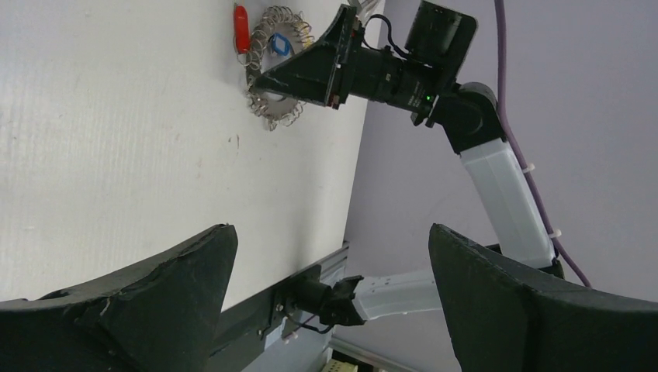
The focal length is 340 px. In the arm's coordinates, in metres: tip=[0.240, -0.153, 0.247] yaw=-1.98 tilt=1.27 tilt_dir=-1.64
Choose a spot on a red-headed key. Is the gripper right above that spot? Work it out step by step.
Red-headed key: at (240, 21)
Spot straight below the gripper: (7, 164)
Error right in the image ≈ 0.255 m
Error up in the image ≈ 0.063 m
Image right, in the arm's axes = (cos(yaw), sin(yaw)) = (cos(-1.98), sin(-1.98)) = (-0.398, -0.917)
Image up, in the arm's axes = (-sin(yaw), cos(yaw)) = (0.917, -0.398)
Move = error right × image right + error up × image up = 0.255 × (-0.398, -0.917) + 0.063 × (0.917, -0.398) = (-0.044, -0.259) m
Goal = tip + move = (0.240, -0.153) + (-0.044, -0.259) = (0.196, -0.412) m
Length of the move = √((-0.044)² + (-0.259)²) = 0.263 m
Lined up (within 0.02 m)? 0.263 ≥ 0.02, so no
